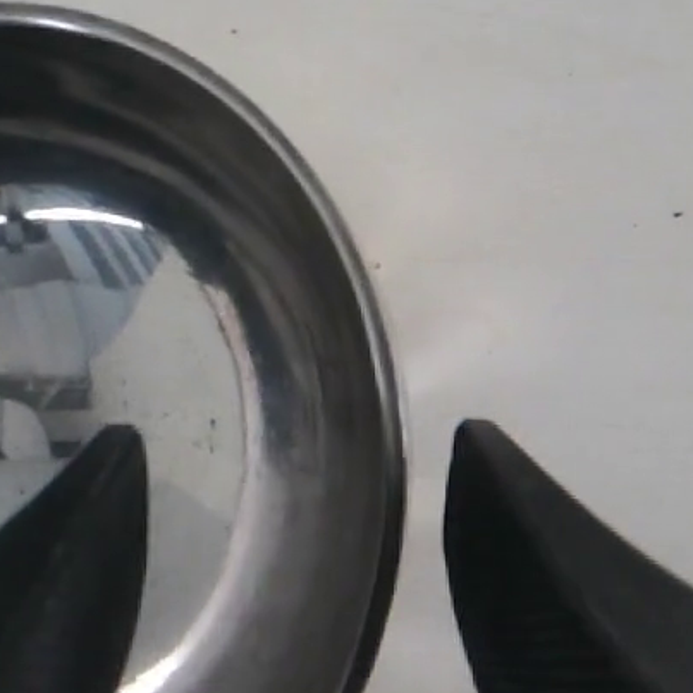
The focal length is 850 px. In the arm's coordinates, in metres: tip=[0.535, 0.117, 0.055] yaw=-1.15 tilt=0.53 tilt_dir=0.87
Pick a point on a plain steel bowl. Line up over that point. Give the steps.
Plain steel bowl: at (238, 365)
Going straight down, the gripper lands at: (347, 452)
Gap right in the image ≈ -0.018 m
Gap up in the image ≈ 0.016 m
Image right, in the arm's axes = (cos(yaw), sin(yaw)) = (cos(-1.15), sin(-1.15)) = (0.408, -0.913)
Image up, in the arm's axes = (-sin(yaw), cos(yaw)) = (0.913, 0.408)
Move = gap right × image right + gap up × image up = -0.018 × (0.408, -0.913) + 0.016 × (0.913, 0.408) = (0.007, 0.023) m
Goal = tip + move = (0.535, 0.117) + (0.007, 0.023) = (0.542, 0.140) m
Length of the move = √(0.007² + 0.023²) = 0.024 m
Lined up already (within 0.02 m)? 0.024 ≥ 0.02, so no
